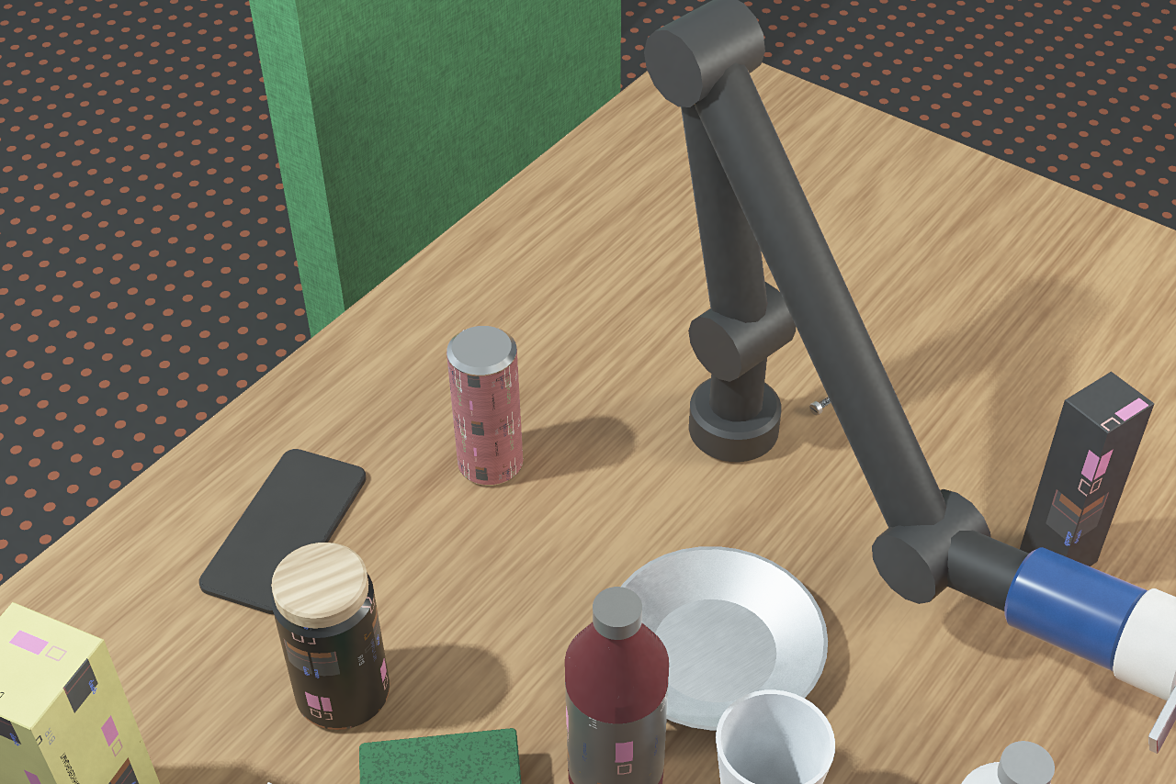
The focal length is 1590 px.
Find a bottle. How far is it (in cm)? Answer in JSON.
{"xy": [616, 696], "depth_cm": 97.0}
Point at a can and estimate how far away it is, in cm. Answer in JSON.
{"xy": [485, 404], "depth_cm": 120.1}
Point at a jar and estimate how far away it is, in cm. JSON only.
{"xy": [331, 635], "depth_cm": 103.2}
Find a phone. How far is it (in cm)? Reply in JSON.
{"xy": [281, 525], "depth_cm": 123.6}
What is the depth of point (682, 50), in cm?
106.3
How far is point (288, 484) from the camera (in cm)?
126.5
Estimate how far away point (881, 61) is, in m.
3.281
